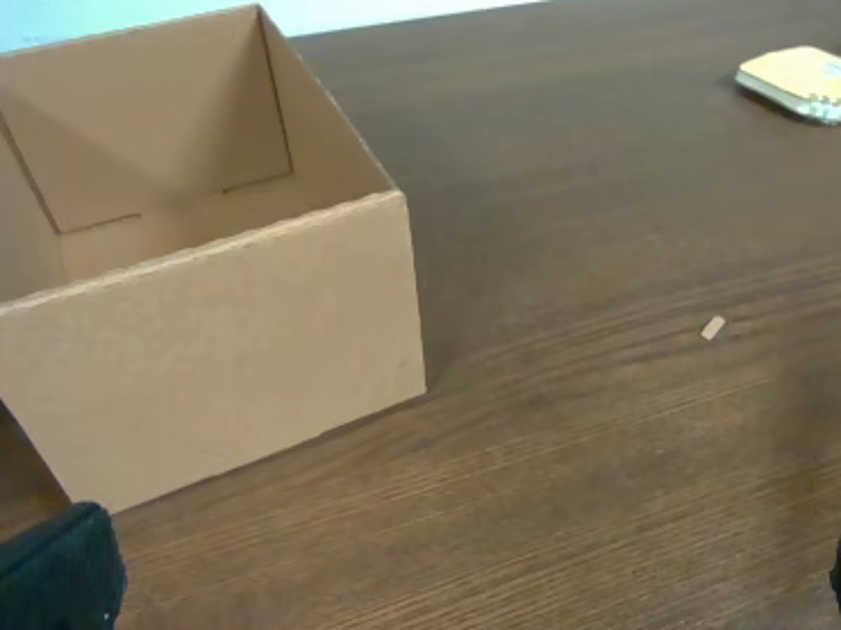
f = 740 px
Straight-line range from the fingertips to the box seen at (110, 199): 36 cm.
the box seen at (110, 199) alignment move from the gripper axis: 20 cm to the left, 6 cm down.
